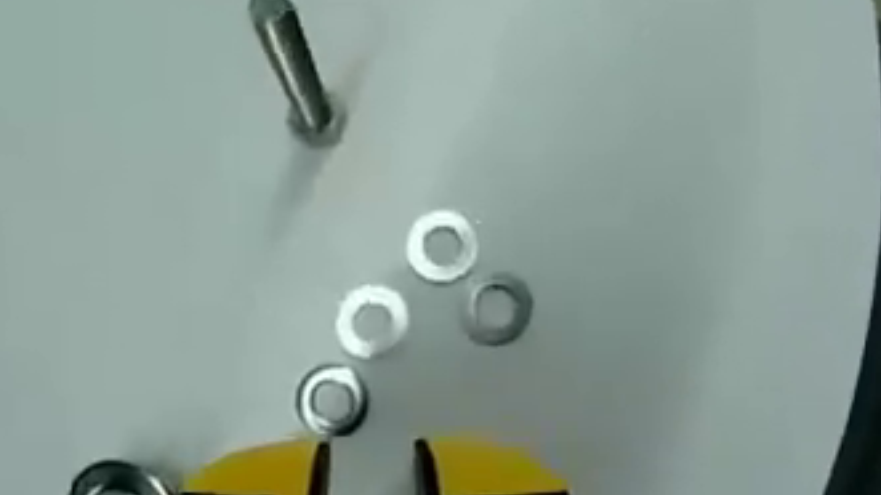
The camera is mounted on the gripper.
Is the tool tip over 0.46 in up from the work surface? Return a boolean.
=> true
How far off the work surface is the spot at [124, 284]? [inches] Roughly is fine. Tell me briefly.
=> Relative to the work surface, the height of the spot at [124, 284] is 0 in.
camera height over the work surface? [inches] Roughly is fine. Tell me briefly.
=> The lens's height over the work surface is 6 in.
